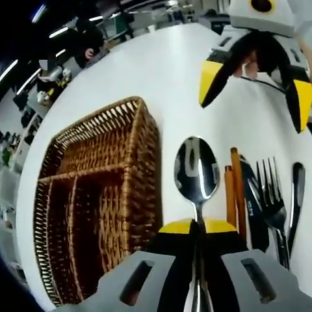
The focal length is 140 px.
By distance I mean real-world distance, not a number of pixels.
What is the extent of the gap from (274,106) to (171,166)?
17.4cm

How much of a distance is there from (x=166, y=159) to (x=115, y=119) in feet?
0.341

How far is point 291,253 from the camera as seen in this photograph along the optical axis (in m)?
0.055

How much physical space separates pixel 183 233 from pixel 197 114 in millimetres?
149

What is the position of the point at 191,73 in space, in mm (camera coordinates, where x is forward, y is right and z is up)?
(239, 62, 170)

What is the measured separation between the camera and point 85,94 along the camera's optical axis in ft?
1.399

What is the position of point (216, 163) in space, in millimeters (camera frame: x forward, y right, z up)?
(123, 58, -8)

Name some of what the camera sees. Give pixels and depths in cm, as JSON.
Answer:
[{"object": "dark knife blade", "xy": [253, 208], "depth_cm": 9.5}, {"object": "wicker cutlery basket", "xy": [98, 195], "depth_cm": 16.8}, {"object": "white table", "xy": [162, 84], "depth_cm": 24.6}, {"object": "spoon", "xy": [195, 173], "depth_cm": 12.3}, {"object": "fork", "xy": [271, 198], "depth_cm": 9.1}]

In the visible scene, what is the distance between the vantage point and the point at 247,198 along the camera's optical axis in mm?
102

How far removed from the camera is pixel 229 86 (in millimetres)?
184

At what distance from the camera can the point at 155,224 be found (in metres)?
0.124

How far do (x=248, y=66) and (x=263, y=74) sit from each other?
0.102 metres

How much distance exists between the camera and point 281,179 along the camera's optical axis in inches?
3.72

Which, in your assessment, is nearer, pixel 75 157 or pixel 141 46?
pixel 75 157

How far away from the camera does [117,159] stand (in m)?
0.184

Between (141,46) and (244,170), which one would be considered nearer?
(244,170)

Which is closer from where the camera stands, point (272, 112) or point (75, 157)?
point (272, 112)

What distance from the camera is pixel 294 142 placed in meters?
0.102
